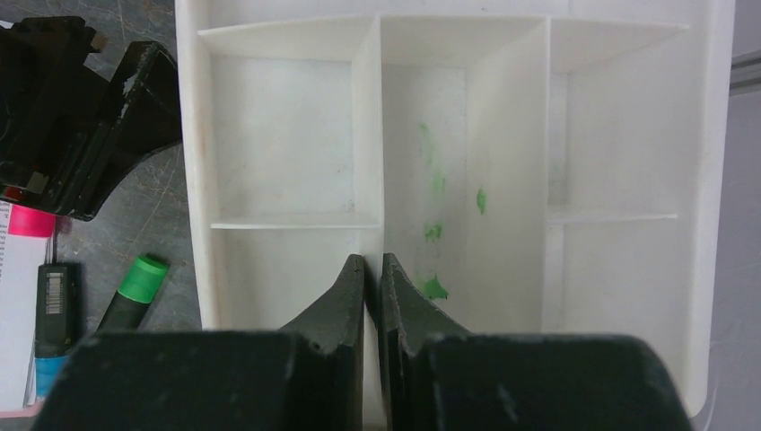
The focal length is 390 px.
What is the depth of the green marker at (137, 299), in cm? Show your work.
Real size ≈ 2.8 cm
Edges: (117, 289), (149, 306)
Apparent size = √((149 - 117)² + (306 - 289)²) = 36 px
Depth = focal length × real size / apparent size = 390 × 2.8 / 36 = 30.3 cm
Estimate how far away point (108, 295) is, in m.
0.326
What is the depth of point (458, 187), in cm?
17.3
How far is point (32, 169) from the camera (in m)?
0.178
